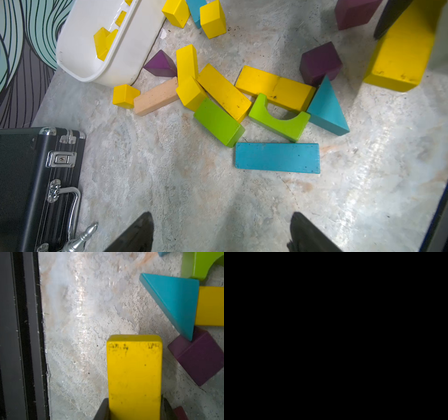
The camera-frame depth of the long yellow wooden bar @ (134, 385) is 8.6 cm.
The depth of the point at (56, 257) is 13.2 cm.
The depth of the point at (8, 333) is 15.0 cm.
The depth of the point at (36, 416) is 16.7 cm.
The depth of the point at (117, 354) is 8.2 cm.
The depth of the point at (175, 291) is 10.1 cm.
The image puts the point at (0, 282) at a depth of 14.1 cm.
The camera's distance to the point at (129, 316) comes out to 13.3 cm.
